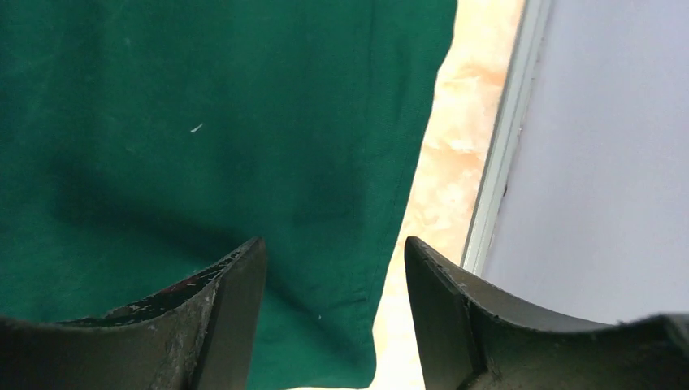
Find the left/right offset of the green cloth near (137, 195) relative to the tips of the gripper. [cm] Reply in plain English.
The side-to-side move that centers the gripper on the green cloth is 8.2 centimetres left.
